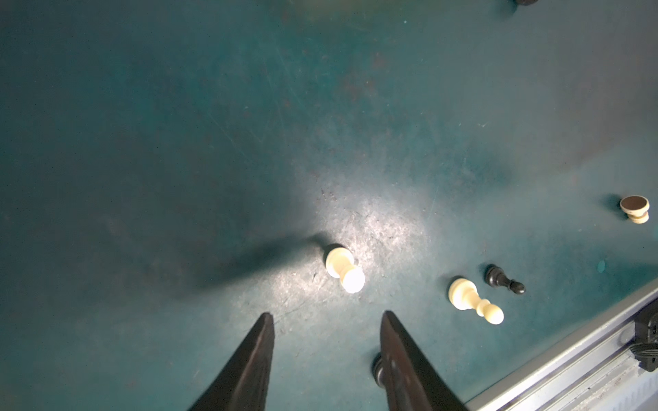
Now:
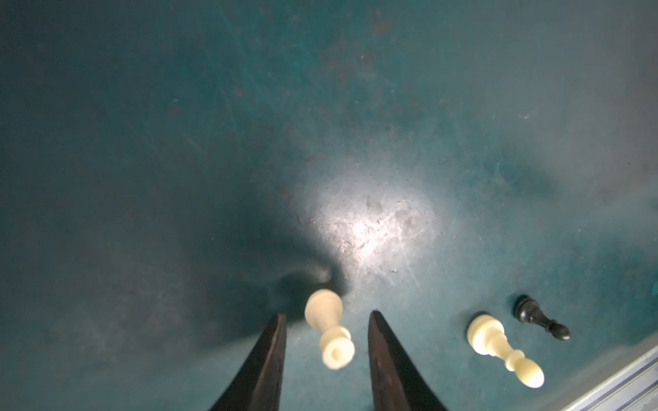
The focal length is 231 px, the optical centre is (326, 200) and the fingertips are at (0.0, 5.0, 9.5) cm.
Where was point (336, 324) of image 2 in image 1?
[349, 264]
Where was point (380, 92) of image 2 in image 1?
[379, 105]
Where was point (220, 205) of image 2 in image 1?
[270, 179]
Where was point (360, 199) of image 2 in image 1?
[365, 180]
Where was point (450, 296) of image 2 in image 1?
[434, 261]
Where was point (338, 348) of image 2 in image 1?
[353, 277]
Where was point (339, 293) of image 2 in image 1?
[351, 250]
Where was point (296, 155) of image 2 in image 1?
[322, 147]
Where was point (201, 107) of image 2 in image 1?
[262, 112]
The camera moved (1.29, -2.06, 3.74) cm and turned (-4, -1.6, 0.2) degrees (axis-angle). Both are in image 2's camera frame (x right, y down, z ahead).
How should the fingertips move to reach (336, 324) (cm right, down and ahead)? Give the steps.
Match in image 1: (349, 264)
Lens distortion: small
With the camera's turn undone = (349, 264) rotated by (4, 1.6, -0.2) degrees = (355, 247)
Disparity in y = 247 − 324 = -77 px
Pixels from centre = 247 − 200 = 47 px
Depth = (focal length × move down − pixels from centre × move ahead) ÷ disparity = (231 × (-2.06) − 47 × 3.74) ÷ (-77) = (-475.86 − 175.78) ÷ (-77) = -651.64 ÷ (-77) = 8.5 cm
Right of the camera ≈ 0.4 cm
Down from the camera ≈ 4.3 cm
From the fingertips = (right, down, depth) − fingertips = (0.4, 4.3, 8.5) − (0.0, 5.0, 9.5) = (0.4, -0.7, -1.0) cm
Would closing now pinch that exact spot? maybe
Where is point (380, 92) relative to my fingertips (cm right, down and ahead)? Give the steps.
Match in image 1: (379, 105)
Lens distortion: small
With the camera's turn undone = (379, 105) rotated by (4, 1.6, -0.2) degrees = (387, 85)
Disparity in x = 387 − 380 = 7 px, too small to triangulate
Depth by eye ≈ 9.4 cm
Right of the camera ≈ 2.2 cm
Down from the camera ≈ -4.1 cm
From the fingertips = (right, down, depth) − fingertips = (2.2, -4.1, 9.4) − (0.0, 5.0, 9.5) = (2.2, -9.1, -0.1) cm
Would closing now pinch that exact spot? no
